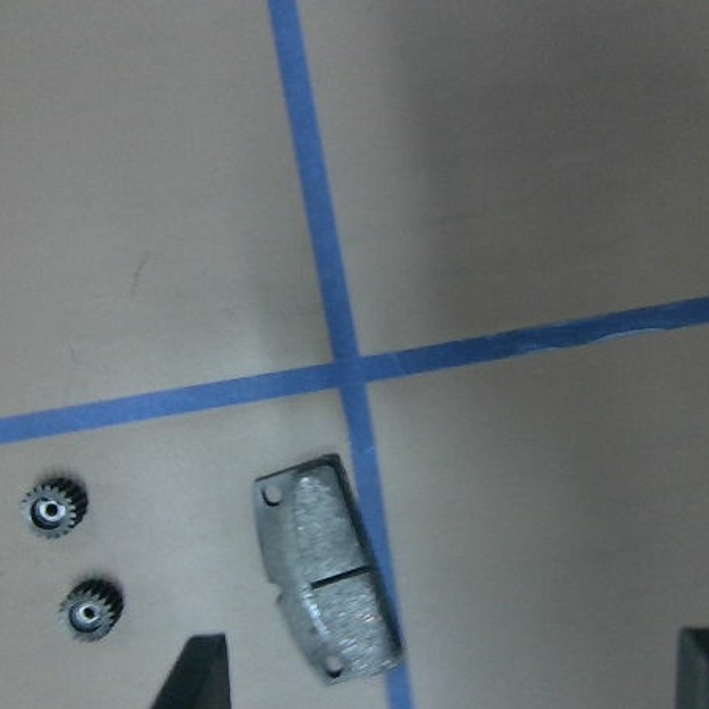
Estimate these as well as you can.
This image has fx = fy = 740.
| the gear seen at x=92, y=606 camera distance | 28.2 cm |
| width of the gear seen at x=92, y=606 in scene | 2.4 cm |
